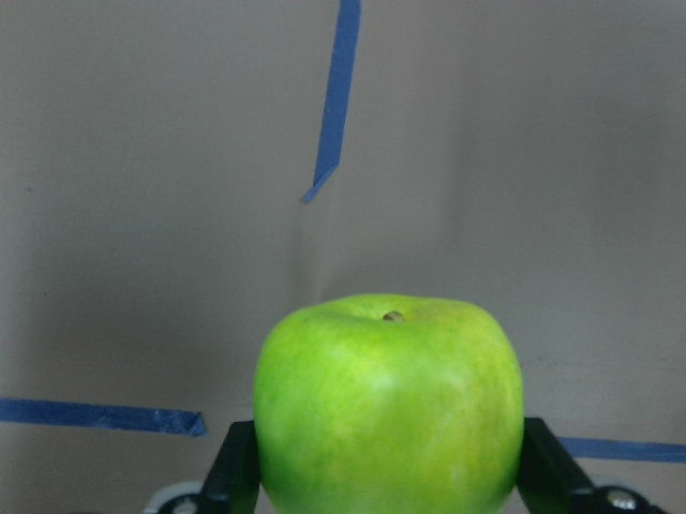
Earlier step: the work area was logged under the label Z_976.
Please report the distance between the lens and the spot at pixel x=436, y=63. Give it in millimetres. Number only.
219
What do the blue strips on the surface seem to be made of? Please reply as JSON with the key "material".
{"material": "adhesive tape"}
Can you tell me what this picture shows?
A shiny green apple is held in a dark gripper above a plain greyish surface marked with strips of blue tape.
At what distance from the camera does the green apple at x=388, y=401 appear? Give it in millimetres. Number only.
130
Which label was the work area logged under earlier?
Z_976
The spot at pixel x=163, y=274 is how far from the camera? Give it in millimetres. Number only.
206
